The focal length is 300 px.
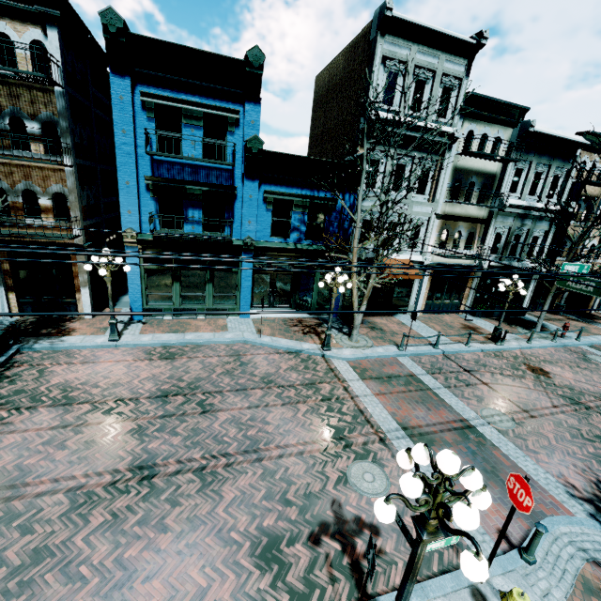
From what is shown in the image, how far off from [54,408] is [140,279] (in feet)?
21.4

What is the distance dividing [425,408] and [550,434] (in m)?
3.89

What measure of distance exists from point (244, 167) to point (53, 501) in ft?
41.1

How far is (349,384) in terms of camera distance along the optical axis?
1114cm

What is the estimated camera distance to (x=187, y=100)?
1194 centimetres

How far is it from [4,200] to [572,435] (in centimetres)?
2213

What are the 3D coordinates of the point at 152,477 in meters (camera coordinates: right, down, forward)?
(-3.34, 4.00, 6.79)

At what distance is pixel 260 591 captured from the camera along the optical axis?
5.05 meters

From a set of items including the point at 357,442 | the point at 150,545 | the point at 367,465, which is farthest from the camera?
the point at 357,442

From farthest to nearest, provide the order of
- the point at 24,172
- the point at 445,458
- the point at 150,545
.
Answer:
1. the point at 24,172
2. the point at 150,545
3. the point at 445,458

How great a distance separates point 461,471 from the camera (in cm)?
340

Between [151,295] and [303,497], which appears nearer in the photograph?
[303,497]

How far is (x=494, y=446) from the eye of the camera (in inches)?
349

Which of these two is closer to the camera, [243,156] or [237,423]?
[237,423]

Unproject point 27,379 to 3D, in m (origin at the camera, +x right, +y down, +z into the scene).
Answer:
(-8.61, 2.50, 9.48)

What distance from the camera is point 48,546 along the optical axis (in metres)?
5.34

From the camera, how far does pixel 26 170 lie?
11.5m

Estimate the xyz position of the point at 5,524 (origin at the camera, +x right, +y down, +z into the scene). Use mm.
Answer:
(-5494, 4166, 5590)

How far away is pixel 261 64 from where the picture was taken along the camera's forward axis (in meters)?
11.8

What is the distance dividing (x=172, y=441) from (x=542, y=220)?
2397 cm

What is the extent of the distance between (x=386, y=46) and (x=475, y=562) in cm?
1778

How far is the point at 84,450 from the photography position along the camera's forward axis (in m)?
7.28

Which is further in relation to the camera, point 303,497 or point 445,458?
point 303,497
